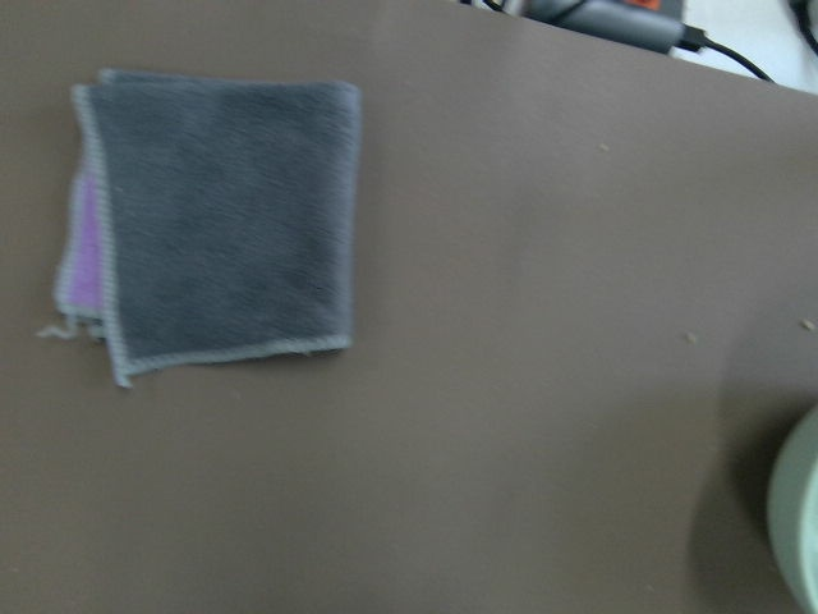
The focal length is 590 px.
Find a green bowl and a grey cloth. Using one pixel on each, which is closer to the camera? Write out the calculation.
Green bowl: at (799, 518), depth ≈ 23.9 cm
Grey cloth: at (231, 218), depth ≈ 26.8 cm
Comparison: 23.9 < 26.8
Answer: green bowl
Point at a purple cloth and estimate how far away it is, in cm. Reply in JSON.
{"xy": [81, 250], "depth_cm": 26.8}
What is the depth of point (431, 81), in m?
0.281
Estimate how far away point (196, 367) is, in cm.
27.4
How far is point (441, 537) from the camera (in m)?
0.276
